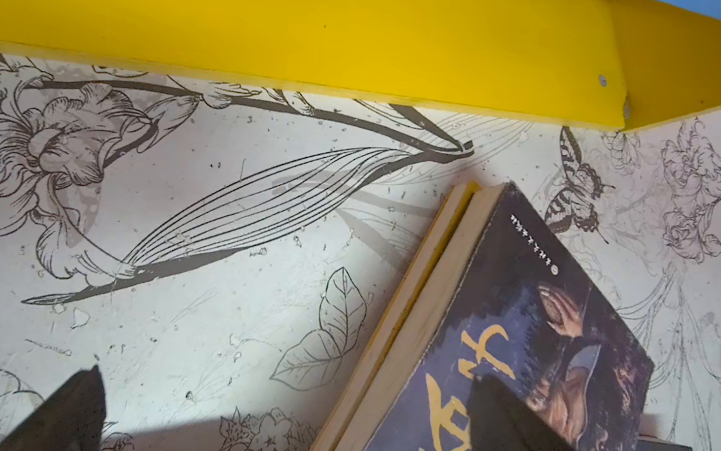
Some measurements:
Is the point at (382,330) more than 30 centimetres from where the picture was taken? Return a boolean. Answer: False
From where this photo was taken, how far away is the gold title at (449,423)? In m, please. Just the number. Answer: 0.222
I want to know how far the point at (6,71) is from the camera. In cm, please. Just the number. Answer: 16.6
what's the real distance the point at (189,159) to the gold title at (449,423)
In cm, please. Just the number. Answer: 17.2
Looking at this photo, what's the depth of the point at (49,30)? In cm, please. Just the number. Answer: 16.7
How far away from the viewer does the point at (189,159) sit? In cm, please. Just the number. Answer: 20.8
